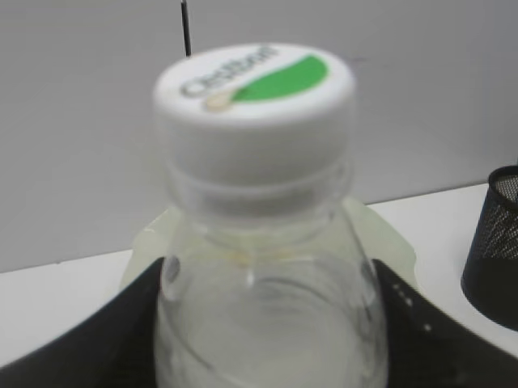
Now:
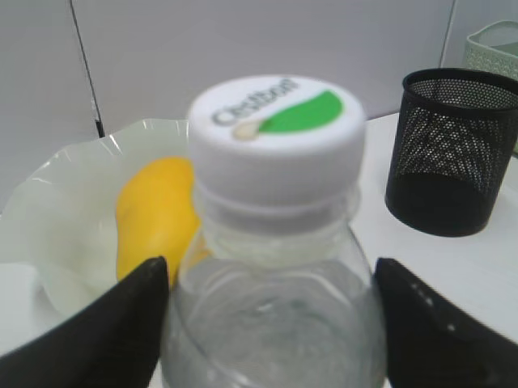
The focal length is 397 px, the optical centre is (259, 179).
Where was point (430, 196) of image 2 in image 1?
[510, 292]
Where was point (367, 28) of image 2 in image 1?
[453, 107]
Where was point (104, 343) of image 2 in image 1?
on the gripper
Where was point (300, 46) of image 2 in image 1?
[386, 123]
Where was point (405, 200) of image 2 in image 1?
[483, 290]
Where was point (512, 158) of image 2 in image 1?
out of view
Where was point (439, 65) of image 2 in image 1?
out of view
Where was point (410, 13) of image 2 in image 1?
[499, 94]
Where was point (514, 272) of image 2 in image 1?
out of view
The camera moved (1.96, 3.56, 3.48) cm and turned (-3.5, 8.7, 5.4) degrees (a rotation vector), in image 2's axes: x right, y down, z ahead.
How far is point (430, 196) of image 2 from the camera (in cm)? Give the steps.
In image 1: (510, 292)
Lens distortion: small
Without the rotation = (510, 292) rotated by (3.5, -8.7, -5.4) degrees = (437, 239)
Disparity in y = 239 - 196 = 43 px
Pixels from centre = 239 - 179 = 60 px
Depth = (focal length × move down - pixels from centre × move ahead) / disparity = (397 × 3.56 - 60 × 3.48) / 43 = (1413.32 - 208.8) / 43 = 1204.52 / 43 = 28.0 cm
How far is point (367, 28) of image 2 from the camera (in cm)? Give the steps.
In image 1: (453, 107)
Lens distortion: small
Without the rotation = (453, 107) rotated by (3.5, -8.7, -5.4) degrees = (377, 72)
Disparity in y = 72 - 28 = 44 px
Pixels from centre = 72 - 179 = -107 px
Depth = (focal length × move down - pixels from centre × move ahead) / disparity = (397 × 3.56 - (-107) × 3.48) / 44 = (1413.32 - (-372.36)) / 44 = 1785.68 / 44 = 40.6 cm
